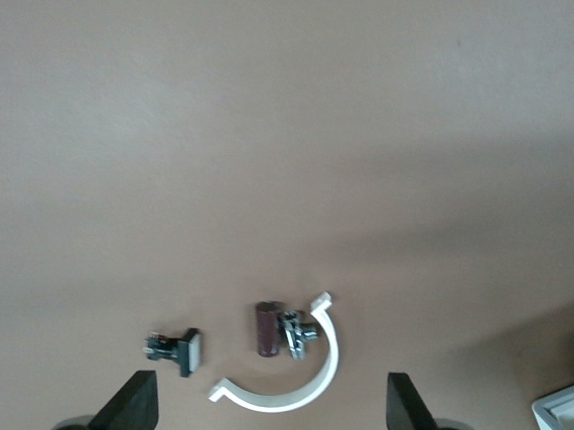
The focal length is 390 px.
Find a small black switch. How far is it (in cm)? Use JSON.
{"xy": [177, 350], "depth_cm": 46.1}
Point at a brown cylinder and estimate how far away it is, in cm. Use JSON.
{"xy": [266, 329], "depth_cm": 45.6}
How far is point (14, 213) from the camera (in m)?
0.44
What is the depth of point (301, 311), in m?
0.48
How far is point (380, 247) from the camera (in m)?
0.46
